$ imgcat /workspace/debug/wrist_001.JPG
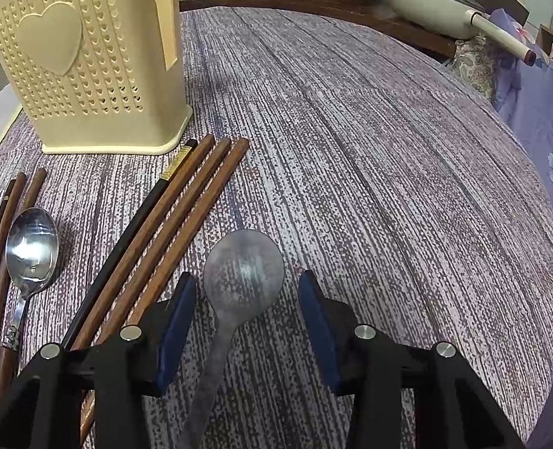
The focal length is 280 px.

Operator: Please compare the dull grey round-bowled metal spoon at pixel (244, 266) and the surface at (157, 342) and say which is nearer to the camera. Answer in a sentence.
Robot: The surface at (157, 342) is nearer.
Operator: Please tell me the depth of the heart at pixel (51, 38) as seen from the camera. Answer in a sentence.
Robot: I'd say 9.7cm.
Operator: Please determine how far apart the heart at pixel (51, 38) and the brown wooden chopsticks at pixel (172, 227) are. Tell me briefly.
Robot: 13.8cm or so.
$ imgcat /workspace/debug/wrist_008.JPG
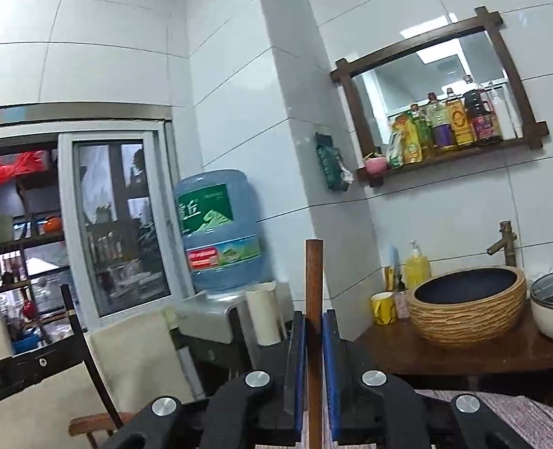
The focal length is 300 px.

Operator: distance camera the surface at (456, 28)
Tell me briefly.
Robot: 81.3cm, roughly.
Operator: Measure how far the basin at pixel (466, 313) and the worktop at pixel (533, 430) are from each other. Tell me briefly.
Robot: roughly 36.6cm
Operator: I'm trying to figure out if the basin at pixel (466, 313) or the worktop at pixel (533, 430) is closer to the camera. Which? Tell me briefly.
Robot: Going with the worktop.
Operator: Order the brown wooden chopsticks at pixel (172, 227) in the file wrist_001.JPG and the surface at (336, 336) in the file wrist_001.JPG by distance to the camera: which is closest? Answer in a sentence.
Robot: It looks like the surface at (336, 336) in the file wrist_001.JPG is nearer.
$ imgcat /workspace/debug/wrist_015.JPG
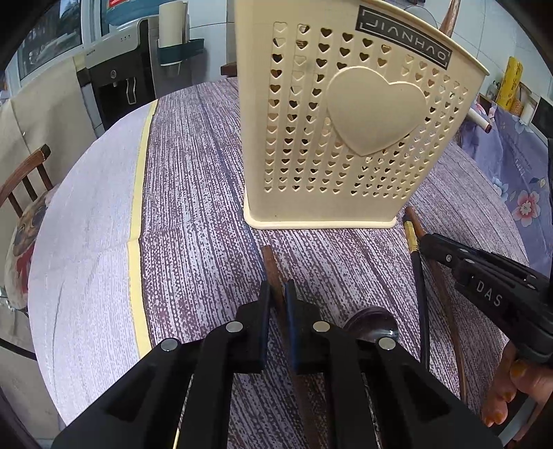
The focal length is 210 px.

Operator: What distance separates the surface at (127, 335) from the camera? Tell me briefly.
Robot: Around 10.1cm.
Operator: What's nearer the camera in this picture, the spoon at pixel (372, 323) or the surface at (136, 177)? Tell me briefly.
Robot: Looks like the spoon at pixel (372, 323).
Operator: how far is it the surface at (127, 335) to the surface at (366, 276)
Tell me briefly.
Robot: Just about 16.9cm.
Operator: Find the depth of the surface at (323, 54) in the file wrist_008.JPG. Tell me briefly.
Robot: 122.6cm.
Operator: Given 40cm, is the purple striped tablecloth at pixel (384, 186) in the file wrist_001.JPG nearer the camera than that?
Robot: yes
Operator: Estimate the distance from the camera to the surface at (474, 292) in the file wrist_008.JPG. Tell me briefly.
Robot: 82.7cm from the camera.
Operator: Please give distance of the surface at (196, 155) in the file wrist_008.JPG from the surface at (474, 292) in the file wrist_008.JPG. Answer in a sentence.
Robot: It comes to 120.7cm.
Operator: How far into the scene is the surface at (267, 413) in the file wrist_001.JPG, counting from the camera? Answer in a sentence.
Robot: I'd say 9.6cm.
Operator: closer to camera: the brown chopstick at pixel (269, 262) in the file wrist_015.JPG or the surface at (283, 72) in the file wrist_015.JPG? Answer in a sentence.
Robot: That would be the surface at (283, 72) in the file wrist_015.JPG.
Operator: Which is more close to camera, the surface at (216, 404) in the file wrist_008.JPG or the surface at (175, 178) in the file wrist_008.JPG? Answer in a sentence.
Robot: Pretty sure it's the surface at (216, 404) in the file wrist_008.JPG.
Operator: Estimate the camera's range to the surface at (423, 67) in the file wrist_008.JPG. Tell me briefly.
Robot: 97.4cm from the camera.
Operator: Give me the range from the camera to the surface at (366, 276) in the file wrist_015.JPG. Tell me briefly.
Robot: Looks like 14.0cm.
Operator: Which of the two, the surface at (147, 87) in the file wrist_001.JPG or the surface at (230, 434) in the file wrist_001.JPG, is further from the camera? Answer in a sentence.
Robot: The surface at (147, 87) in the file wrist_001.JPG lies farther out.
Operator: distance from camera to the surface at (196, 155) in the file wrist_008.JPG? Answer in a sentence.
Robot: Its depth is about 126.5cm.
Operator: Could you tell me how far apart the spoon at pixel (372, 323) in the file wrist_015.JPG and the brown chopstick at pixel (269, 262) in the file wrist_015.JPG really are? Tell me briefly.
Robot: Estimated: 7.5cm.
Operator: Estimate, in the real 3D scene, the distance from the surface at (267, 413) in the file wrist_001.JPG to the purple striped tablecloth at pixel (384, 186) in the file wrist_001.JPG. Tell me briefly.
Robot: 14.5cm
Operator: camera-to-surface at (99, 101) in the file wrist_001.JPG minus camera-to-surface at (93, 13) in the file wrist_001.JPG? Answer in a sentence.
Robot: The surface at (99, 101) in the file wrist_001.JPG sits 5.1cm further back.
